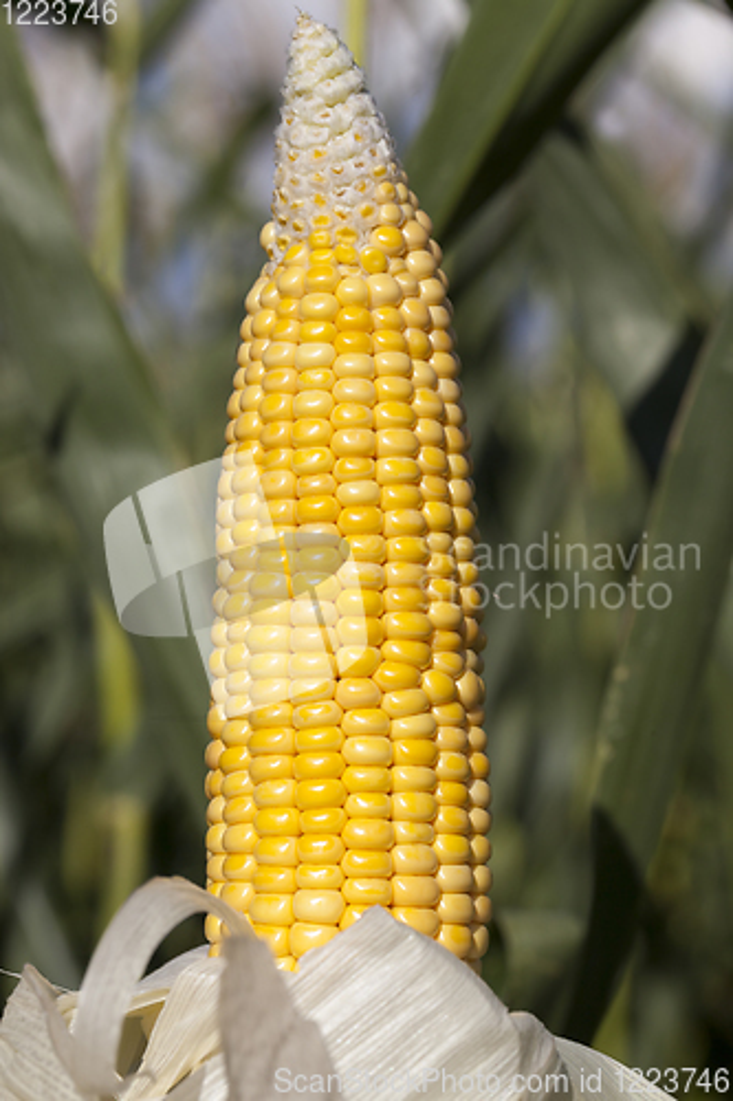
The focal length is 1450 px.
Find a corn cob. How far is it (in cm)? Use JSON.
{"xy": [359, 544], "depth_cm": 24.9}
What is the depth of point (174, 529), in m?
0.30
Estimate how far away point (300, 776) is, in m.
0.25
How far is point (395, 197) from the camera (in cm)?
26.3
